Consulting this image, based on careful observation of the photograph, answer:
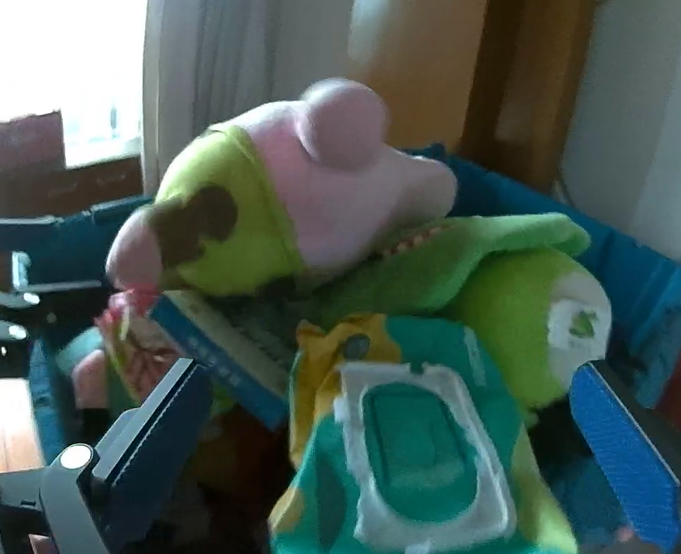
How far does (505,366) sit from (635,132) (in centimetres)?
51.2

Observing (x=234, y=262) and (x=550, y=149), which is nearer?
(x=234, y=262)

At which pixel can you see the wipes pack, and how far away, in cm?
(422, 466), 15.4 cm

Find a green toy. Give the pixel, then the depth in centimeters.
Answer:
(500, 261), 21.8 centimeters

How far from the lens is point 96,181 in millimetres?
1159

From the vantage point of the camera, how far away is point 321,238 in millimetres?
252

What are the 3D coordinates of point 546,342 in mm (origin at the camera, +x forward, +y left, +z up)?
(191, -97, -33)

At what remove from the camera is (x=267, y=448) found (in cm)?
24.5

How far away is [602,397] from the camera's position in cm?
8.9

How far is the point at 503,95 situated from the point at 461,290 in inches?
18.31

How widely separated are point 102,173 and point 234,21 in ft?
1.95

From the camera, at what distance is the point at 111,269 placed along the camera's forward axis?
0.22 meters

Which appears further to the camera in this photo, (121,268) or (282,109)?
(282,109)

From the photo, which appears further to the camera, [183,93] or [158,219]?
[183,93]

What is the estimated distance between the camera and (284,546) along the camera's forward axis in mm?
124

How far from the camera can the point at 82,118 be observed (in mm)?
1201

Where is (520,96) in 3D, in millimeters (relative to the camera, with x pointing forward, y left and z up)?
(541, -251, 252)

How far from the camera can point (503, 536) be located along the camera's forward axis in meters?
0.13

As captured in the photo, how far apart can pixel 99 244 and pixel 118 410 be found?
18.0 centimetres
